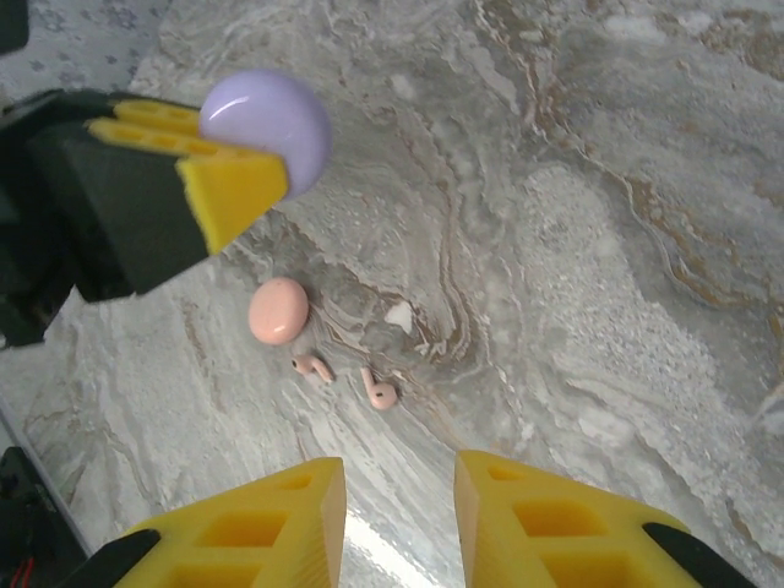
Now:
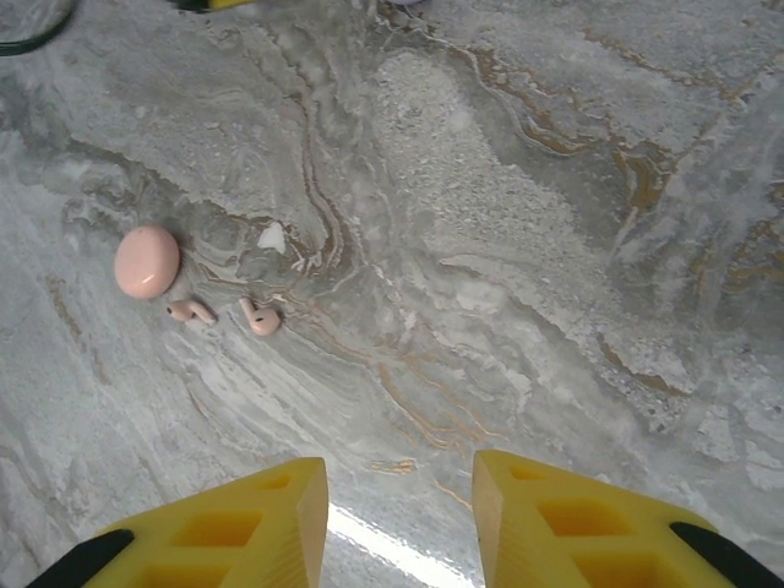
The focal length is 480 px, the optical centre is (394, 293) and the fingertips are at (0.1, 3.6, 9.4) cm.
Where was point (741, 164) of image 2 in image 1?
out of view
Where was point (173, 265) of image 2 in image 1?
[301, 319]
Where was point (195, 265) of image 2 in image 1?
[321, 322]
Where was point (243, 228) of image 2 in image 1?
[372, 299]
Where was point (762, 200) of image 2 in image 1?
out of view
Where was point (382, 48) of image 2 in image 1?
[536, 157]
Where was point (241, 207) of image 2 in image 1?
[374, 279]
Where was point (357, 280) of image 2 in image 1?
[479, 378]
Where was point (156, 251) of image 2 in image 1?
[289, 305]
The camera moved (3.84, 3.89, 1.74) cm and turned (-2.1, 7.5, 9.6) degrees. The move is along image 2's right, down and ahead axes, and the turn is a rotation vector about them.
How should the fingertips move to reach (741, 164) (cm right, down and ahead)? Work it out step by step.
In image 1: out of view, so can't triangulate
Depth by eye ≈ 18.7 cm
Right of the camera ≈ 13.7 cm
Down from the camera ≈ -5.1 cm
From the fingertips = (right, down, depth) - fingertips = (13.7, -5.1, 18.7) - (0.1, 3.6, 9.4) = (13.6, -8.7, 9.3) cm
If I closed now, would that point be between the fingertips? no
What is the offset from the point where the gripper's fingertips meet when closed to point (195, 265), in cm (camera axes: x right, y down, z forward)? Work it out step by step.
In image 1: (321, 322)
Lens distortion: small
Corrected for the turn = (321, 322) rotated by (2.1, -7.5, -9.6) degrees = (260, 322)
Shift in x = 260 - 195 = 65 px
Pixels from centre = 260 - 394 = -134 px
Depth = (focal length * move right - pixels from centre * move ahead) / shift = (480 * 3.84 - (-134) * 1.74) / 65 = (1843.2 - (-233.16)) / 65 = 2076.36 / 65 = 31.9 cm
Right of the camera = (x - centre x) * depth / focal length = (195 - 394) * 31.9 / 480 = -13.2 cm
Down from the camera = (y - centre y) * depth / focal length = (265 - 293) * 31.9 / 480 = -1.9 cm
From the fingertips = (right, down, depth) - fingertips = (-13.2, -1.9, 31.9) - (0.1, 3.6, 9.4) = (-13.3, -5.5, 22.5) cm
If I closed now, would that point be between the fingertips? no
